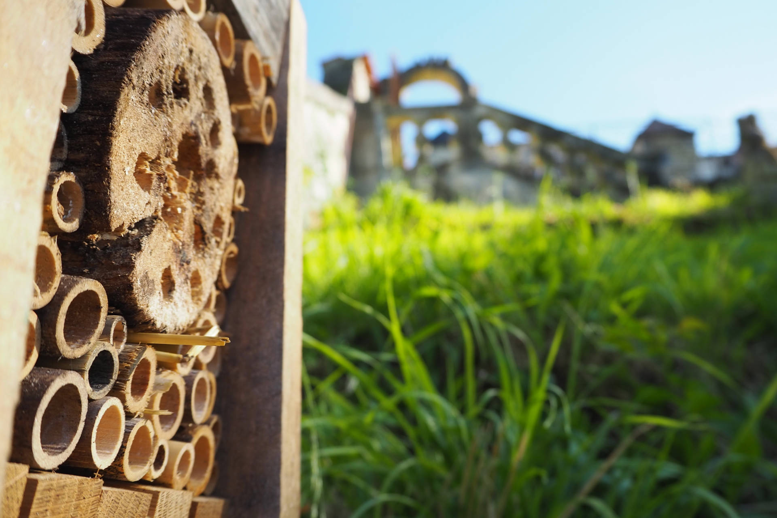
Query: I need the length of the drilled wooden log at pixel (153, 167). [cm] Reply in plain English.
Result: It's about 9.9 centimeters long.
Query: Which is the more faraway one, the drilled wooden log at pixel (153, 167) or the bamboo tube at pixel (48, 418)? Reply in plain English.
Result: It would be the drilled wooden log.
